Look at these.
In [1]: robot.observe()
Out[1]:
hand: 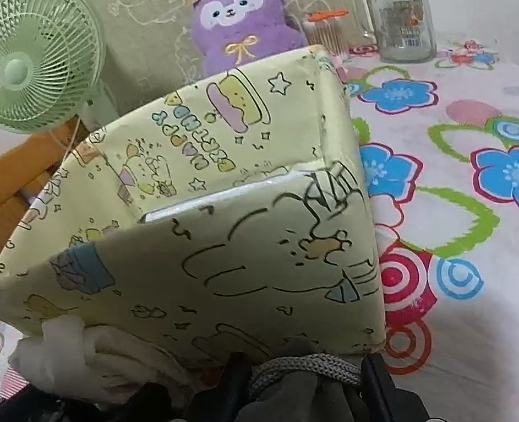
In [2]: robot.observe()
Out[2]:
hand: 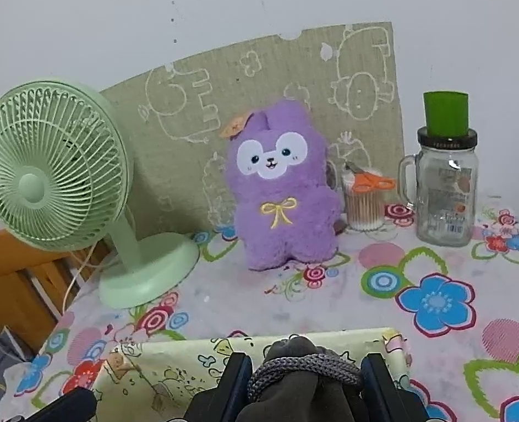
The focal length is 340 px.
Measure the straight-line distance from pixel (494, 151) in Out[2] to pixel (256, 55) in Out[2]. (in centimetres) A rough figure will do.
Close to 40 cm.
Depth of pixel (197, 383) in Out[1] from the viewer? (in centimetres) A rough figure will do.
Close to 15 cm.
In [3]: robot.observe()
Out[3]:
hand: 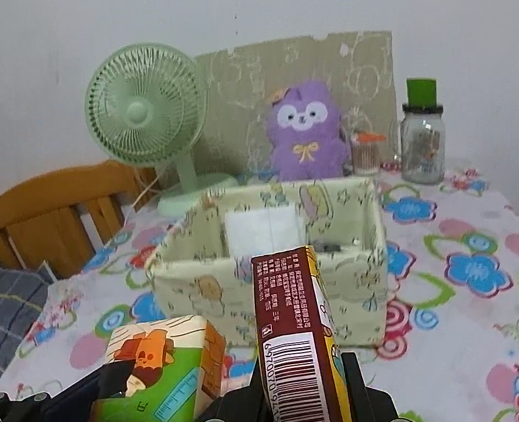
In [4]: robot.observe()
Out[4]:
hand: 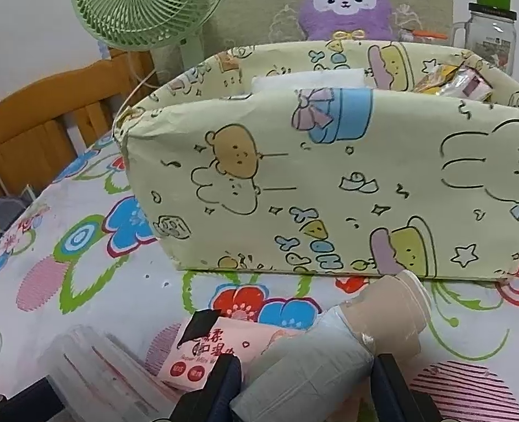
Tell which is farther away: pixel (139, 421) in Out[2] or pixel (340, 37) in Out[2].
Pixel (340, 37) in Out[2], I'd say.
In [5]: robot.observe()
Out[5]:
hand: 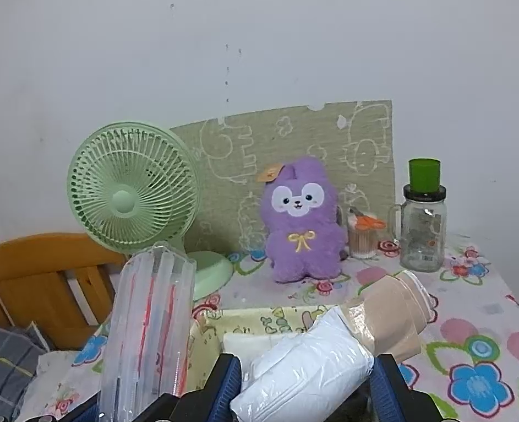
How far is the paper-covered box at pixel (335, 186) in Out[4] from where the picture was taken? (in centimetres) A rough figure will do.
Somewhere near 14 cm.
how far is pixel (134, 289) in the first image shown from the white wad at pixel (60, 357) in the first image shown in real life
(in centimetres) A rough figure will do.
It's about 4 cm.
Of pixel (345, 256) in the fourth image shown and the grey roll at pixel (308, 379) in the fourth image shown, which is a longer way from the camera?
Looks like pixel (345, 256) in the fourth image shown.
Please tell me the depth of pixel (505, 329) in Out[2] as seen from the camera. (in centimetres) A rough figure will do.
It's 24 cm away.
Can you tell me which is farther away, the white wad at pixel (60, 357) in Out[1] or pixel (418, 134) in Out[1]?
Pixel (418, 134) in Out[1] is farther.
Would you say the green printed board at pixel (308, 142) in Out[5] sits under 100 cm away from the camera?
Yes
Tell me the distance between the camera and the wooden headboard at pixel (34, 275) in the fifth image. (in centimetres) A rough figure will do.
The depth is 83 cm.
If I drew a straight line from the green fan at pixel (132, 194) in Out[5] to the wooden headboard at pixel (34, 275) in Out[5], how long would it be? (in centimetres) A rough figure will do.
Straight line: 64 cm.
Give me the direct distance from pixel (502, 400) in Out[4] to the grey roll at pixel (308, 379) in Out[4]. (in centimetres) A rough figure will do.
Best guess: 9 cm.
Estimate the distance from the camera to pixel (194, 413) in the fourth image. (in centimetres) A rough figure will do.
Roughly 8 cm.
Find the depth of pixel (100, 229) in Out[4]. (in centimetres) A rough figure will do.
Somewhere near 27 cm.
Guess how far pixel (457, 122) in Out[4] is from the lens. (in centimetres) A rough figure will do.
10 cm, roughly.
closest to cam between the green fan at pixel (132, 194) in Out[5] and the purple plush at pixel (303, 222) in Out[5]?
That's the green fan.
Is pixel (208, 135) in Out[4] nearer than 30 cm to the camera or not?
Yes
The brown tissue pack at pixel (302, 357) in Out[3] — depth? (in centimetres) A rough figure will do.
That's 8 cm.
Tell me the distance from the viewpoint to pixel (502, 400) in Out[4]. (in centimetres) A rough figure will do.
About 10 cm from the camera.
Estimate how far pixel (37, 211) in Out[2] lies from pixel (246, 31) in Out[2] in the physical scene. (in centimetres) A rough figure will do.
Estimated: 35 cm.
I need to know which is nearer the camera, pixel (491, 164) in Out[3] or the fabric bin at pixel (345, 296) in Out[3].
It's the fabric bin at pixel (345, 296) in Out[3].
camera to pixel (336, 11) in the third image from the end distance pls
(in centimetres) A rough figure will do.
The depth is 59 cm.
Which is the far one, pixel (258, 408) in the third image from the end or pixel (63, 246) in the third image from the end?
It would be pixel (63, 246) in the third image from the end.
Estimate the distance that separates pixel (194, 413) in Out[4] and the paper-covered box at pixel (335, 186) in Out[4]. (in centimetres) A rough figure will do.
Looks like 10 cm.
